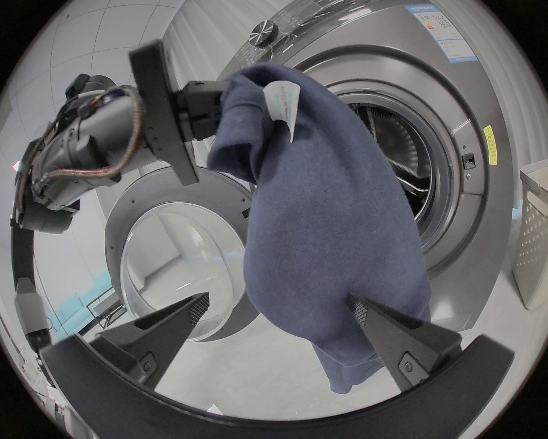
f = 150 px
[request] Need to know if the spot at (392, 155) is further from the camera than the spot at (207, 219).
[reply] Yes.
[request] I'm wondering how far the spot at (243, 234) is from the spot at (207, 219). Give it in centimetres. Tell me briefly.
[reply] Looks like 8.3 centimetres.
[request] What's the depth of the spot at (170, 182) in this frame, in centimetres? Tell me briefly.
[reply] 26.8 centimetres.
[request] Which is closer: the spot at (270, 350), the spot at (201, 221)? Answer in a sentence.
[reply] The spot at (201, 221) is nearer the lens.
[request] What distance separates the spot at (162, 300) from the camera, in centimetres? Tell me briefly.
[reply] Estimated at 28.0 centimetres.
[request] I'd like the distance from the camera to the spot at (243, 234). Give it in centimetres. Tell me briefly.
[reply] Looks like 31.8 centimetres.
